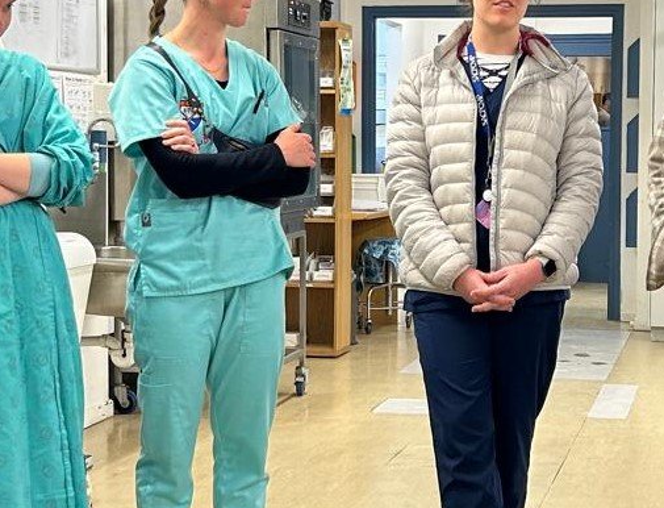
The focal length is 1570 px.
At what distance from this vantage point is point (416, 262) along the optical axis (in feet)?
10.6

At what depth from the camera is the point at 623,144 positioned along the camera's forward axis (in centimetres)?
1052

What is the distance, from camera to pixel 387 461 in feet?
18.1

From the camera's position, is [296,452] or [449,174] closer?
[449,174]

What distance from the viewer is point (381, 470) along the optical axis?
534 cm

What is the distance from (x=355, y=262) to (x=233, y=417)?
666 cm

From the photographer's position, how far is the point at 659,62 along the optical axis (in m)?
9.75

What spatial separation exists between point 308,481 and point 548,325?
2060mm

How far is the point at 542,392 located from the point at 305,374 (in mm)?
4059

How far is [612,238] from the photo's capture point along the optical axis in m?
12.0

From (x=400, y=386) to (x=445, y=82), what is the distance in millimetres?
4214

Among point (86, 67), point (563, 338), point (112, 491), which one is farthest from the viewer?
point (563, 338)

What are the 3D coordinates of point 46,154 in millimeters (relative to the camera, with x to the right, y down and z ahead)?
(-550, -191, 3014)

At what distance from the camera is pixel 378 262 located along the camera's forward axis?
1005 cm

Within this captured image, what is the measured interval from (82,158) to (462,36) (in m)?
0.85

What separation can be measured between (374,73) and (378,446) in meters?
5.74

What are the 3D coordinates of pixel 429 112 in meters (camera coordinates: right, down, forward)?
(0.20, -0.29, 3.31)

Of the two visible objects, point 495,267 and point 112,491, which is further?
point 112,491

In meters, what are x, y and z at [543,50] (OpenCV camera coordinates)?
(0.44, -0.42, 3.32)

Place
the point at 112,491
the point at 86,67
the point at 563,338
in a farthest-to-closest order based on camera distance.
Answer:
the point at 563,338
the point at 86,67
the point at 112,491

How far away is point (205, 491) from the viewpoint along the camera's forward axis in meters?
5.01

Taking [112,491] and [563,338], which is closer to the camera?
[112,491]

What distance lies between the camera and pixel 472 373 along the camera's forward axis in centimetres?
321
